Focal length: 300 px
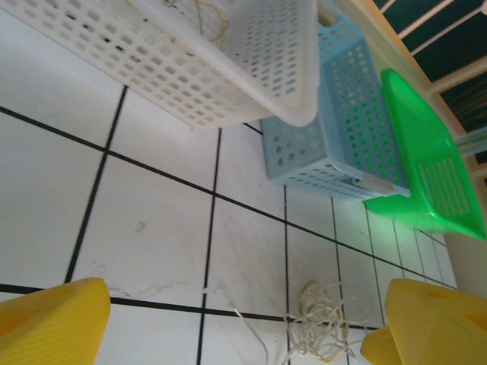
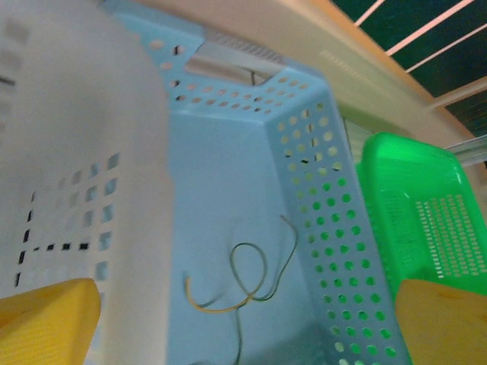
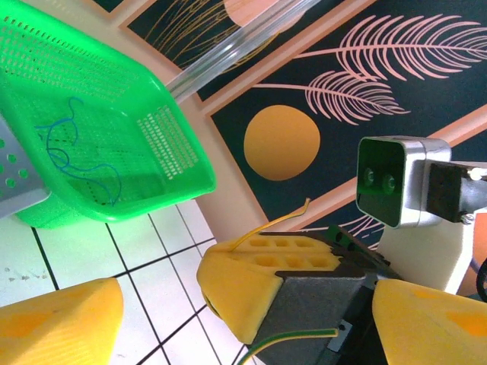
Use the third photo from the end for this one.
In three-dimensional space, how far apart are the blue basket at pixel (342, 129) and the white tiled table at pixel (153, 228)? 37.1 cm
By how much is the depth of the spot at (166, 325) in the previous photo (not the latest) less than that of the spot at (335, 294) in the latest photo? 2.6 cm
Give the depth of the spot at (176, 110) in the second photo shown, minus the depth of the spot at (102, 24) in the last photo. -25.8 cm
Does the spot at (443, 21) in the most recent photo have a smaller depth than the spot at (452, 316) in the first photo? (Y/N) N
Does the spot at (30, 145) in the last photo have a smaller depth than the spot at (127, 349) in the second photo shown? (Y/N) N
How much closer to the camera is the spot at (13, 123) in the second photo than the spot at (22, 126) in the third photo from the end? 4.4 cm
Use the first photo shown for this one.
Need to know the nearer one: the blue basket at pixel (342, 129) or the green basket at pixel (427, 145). the blue basket
